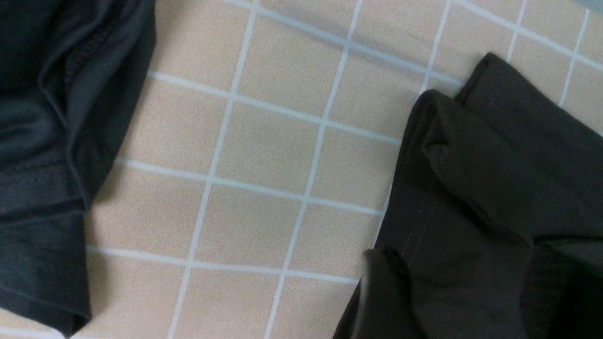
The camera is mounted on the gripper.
* **the spot at pixel (318, 118) camera distance:** 21 cm
* **the spot at pixel (326, 66) camera distance:** 21 cm
* **the spot at pixel (514, 325) camera distance:** 26 cm
